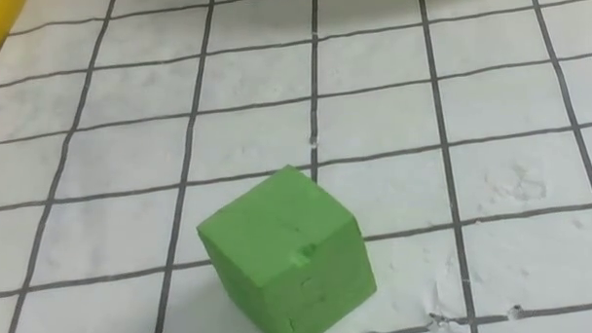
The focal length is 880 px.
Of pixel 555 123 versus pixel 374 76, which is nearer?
pixel 555 123

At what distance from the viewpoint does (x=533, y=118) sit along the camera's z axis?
0.32 m

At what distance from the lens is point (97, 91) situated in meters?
0.39

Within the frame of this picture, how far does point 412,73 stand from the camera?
0.36 m

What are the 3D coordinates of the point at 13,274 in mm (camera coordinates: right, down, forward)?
(-96, 37, 321)

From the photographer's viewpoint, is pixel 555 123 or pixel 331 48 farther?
pixel 331 48

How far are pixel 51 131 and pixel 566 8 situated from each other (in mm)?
220

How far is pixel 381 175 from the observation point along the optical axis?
0.32 m

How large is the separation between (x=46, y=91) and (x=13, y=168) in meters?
0.05

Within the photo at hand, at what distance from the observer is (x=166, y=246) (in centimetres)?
31.5

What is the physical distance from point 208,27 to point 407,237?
16.9 centimetres

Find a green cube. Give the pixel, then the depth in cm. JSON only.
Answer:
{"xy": [286, 258], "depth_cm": 24.8}

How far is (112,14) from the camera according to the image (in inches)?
17.26

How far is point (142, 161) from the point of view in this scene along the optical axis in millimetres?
352

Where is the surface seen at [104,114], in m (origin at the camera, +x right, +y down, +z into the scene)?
(-0.078, -0.021, 0.381)

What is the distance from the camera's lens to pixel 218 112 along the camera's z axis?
367mm

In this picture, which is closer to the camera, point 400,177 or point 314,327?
point 314,327

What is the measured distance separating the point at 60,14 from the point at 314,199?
9.20 inches
